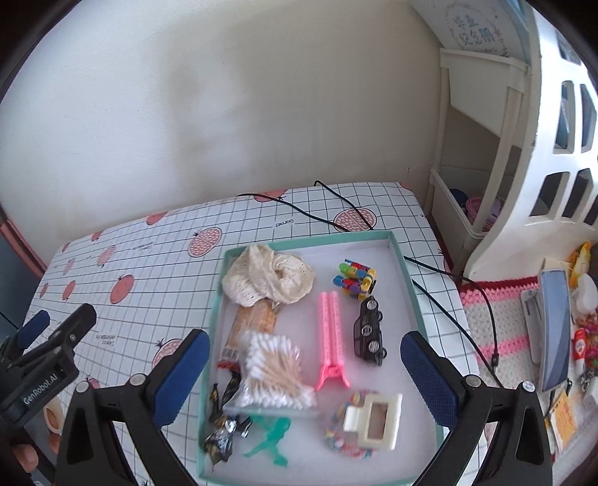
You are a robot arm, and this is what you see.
### I'm trying to tell which is farther from the camera, the tray or the black toy car.
1: the black toy car
2: the tray
2

